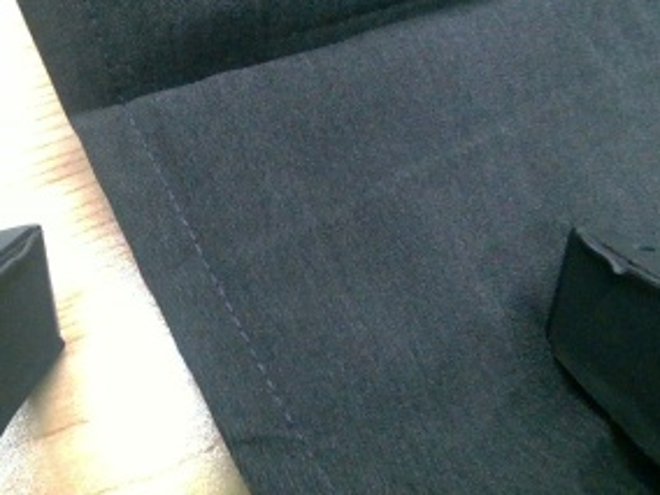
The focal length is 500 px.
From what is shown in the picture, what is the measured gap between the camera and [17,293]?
68 millimetres

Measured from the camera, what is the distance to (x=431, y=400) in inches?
3.46

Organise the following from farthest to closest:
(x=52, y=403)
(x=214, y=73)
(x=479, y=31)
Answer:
(x=479, y=31)
(x=214, y=73)
(x=52, y=403)

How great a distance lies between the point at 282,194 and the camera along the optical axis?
0.318ft

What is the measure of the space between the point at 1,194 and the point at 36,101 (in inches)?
0.92

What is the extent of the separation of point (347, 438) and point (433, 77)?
8.0 cm

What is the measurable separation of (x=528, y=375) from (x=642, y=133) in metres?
0.068

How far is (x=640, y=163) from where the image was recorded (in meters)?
0.119

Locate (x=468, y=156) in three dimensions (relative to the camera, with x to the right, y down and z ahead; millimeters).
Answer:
(28, -19, 109)

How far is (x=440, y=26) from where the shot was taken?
126 mm

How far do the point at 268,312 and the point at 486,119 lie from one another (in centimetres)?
6.6

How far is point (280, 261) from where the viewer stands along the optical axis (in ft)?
0.300

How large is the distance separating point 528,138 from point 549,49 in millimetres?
31

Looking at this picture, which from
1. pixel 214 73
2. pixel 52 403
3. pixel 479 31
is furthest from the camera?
pixel 479 31

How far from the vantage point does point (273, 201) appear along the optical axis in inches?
3.78

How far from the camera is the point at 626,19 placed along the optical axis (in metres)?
0.143

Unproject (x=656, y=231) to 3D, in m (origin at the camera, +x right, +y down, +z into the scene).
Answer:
(0.066, -0.003, 0.111)

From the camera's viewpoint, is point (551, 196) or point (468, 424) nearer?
point (468, 424)

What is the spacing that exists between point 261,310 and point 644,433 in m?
0.061

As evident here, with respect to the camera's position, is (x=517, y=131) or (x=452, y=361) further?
(x=517, y=131)

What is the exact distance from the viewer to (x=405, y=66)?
0.384 feet

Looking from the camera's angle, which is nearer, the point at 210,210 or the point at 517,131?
the point at 210,210

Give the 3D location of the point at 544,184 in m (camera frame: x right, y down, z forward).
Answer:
(0.044, -0.013, 0.111)
